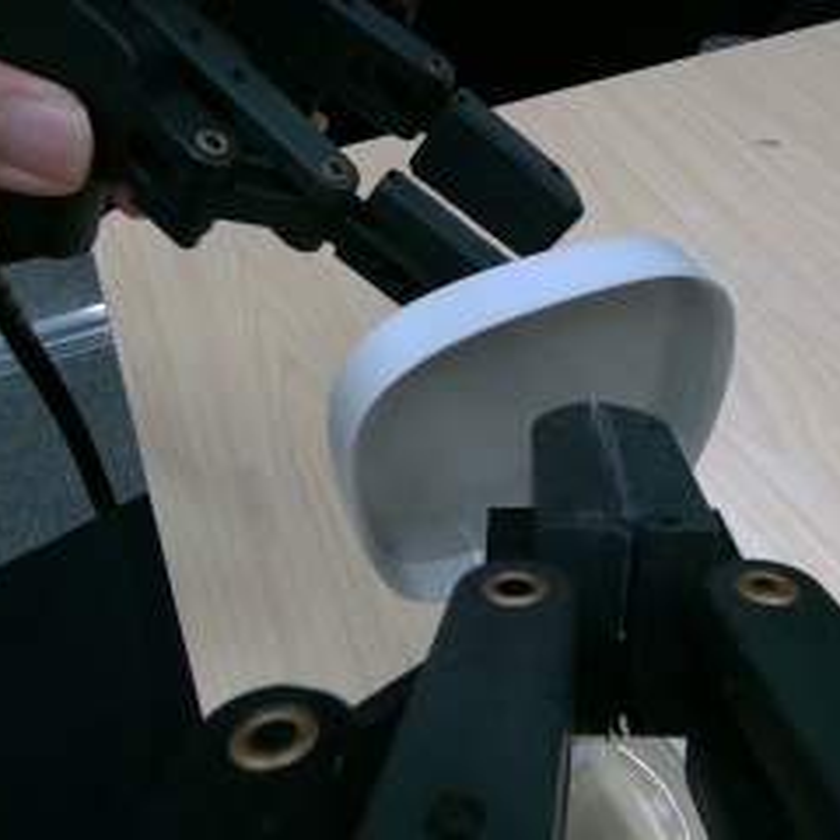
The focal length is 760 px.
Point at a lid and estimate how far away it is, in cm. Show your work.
Pixel: (593, 323)
Edges: (344, 495), (722, 288)
Span in pixels = √((722 − 344)² + (495 − 288)²) = 431 px
Actual span ≈ 6.2 cm
Distance = focal length × actual span ÷ span in pixels = 760 × 6.2 ÷ 431 = 10.9 cm
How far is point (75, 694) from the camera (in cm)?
29.0
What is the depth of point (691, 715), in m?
0.076
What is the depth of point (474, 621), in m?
0.067
